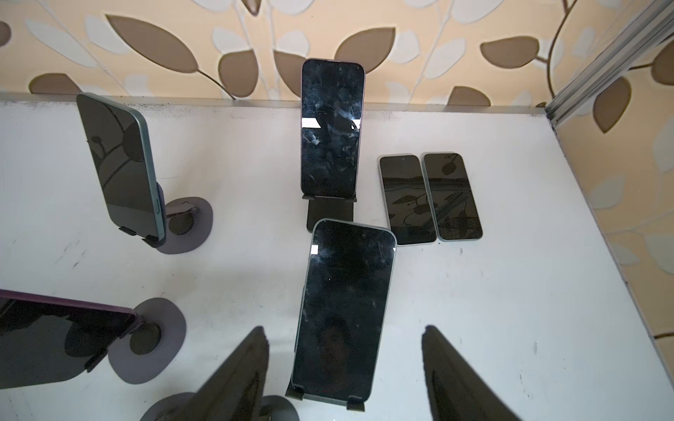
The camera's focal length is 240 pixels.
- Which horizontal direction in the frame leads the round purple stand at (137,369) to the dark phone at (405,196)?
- Right
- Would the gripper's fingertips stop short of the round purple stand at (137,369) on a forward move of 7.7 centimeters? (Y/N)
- Y
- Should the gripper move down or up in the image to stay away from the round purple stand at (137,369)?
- Up
